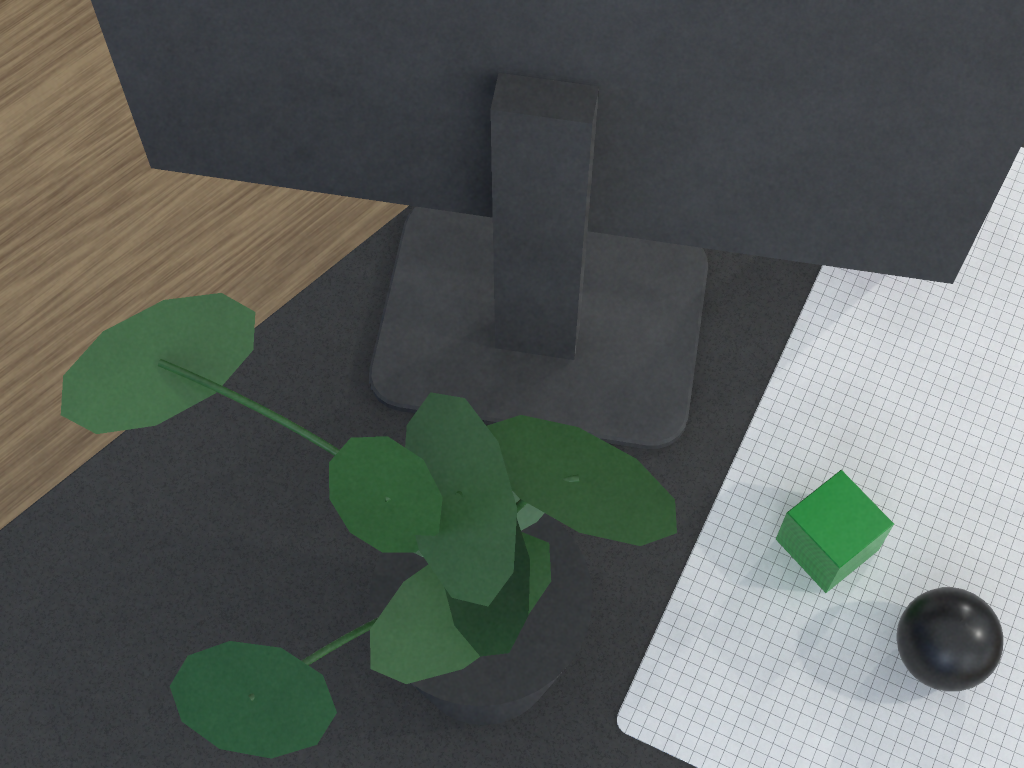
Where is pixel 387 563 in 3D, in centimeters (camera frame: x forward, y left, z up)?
(89.2, 7.1, -10.3)

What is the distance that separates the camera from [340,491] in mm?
717

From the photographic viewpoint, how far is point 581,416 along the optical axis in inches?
41.33

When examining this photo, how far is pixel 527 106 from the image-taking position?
83.3 centimetres

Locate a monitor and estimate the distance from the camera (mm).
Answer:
(590, 148), 849 mm

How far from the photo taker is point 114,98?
1988 millimetres

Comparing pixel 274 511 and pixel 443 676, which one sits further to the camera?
pixel 274 511

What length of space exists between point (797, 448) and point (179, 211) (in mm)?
1081

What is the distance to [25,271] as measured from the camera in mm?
1871

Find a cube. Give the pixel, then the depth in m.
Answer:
(833, 531), 0.971 m

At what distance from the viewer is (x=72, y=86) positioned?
1996 mm

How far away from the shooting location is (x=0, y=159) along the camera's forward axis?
1945 millimetres

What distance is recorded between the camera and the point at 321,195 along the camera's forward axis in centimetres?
192.1

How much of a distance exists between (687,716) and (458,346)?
29.5cm

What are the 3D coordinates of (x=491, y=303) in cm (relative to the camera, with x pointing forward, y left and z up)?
(108.9, 1.4, 5.6)

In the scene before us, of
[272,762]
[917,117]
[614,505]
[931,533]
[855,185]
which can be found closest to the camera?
[614,505]

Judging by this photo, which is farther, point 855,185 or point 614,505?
point 855,185

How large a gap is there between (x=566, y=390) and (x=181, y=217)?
978mm

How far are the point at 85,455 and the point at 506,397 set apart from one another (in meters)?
0.86
